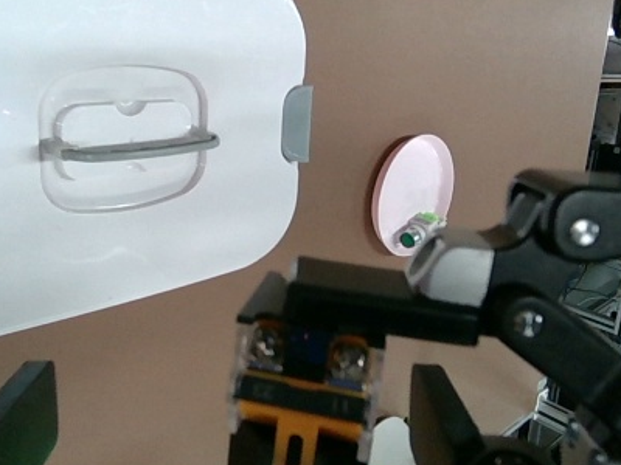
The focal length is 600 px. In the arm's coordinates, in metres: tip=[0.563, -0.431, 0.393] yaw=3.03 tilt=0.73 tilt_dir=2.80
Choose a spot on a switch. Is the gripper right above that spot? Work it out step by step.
Switch: at (305, 419)
Going straight down, the gripper lands at: (232, 396)
Gap right in the picture ≈ 0.010 m
Gap up in the picture ≈ -0.002 m
Picture right, in the arm's axes = (cos(yaw), sin(yaw)) = (cos(3.03), sin(3.03)) = (-0.994, 0.111)
Picture up, in the arm's axes = (-sin(yaw), cos(yaw)) = (-0.111, -0.994)
Move = gap right × picture right + gap up × picture up = 0.010 × (-0.994, 0.111) + (-0.002) × (-0.111, -0.994) = (-0.010, 0.003) m
Target = tip + move = (0.563, -0.431) + (-0.010, 0.003) = (0.553, -0.428) m
Distance to move = √((-0.010)² + 0.003²) = 0.010 m
Lined up (within 0.02 m)? 0.010 < 0.02, so yes
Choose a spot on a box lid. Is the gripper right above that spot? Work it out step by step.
Box lid: at (65, 134)
Going straight down, the gripper lands at: (232, 396)
Gap right in the picture ≈ 0.060 m (measured parallel to the ground, though from here the point appears left of the landing spot)
Gap up in the picture ≈ 0.035 m
Picture right, in the arm's axes = (cos(yaw), sin(yaw)) = (cos(3.03), sin(3.03)) = (-0.994, 0.111)
Picture up, in the arm's axes = (-sin(yaw), cos(yaw)) = (-0.111, -0.994)
Move = gap right × picture right + gap up × picture up = 0.060 × (-0.994, 0.111) + 0.035 × (-0.111, -0.994) = (-0.064, -0.028) m
Target = tip + move = (0.563, -0.431) + (-0.064, -0.028) = (0.499, -0.459) m
Distance to move = √((-0.064)² + (-0.028)²) = 0.070 m
Lined up (within 0.02 m)? 0.070 ≥ 0.02, so no
